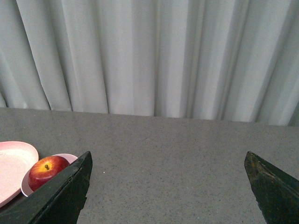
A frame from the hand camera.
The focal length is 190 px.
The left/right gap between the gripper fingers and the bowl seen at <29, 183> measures 23.8 cm to the left.
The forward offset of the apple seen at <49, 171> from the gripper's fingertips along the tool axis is 17.5 cm.
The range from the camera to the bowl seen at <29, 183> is 35.2 cm.
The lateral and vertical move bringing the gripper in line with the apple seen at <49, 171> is 20.1 cm to the left and 20.2 cm down.
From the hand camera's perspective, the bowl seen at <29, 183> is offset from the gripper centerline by 22.1 cm down.
